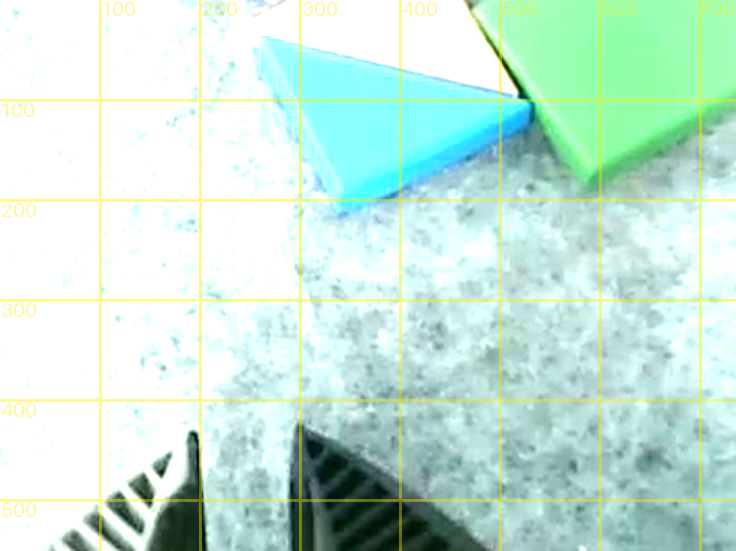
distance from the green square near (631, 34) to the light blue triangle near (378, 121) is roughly 1.6 in
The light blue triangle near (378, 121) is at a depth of 6.0 in.
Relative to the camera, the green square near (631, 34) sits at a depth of 6.0 in.
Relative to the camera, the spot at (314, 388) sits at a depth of 6.0 in.
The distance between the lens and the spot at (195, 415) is 5.9 in.
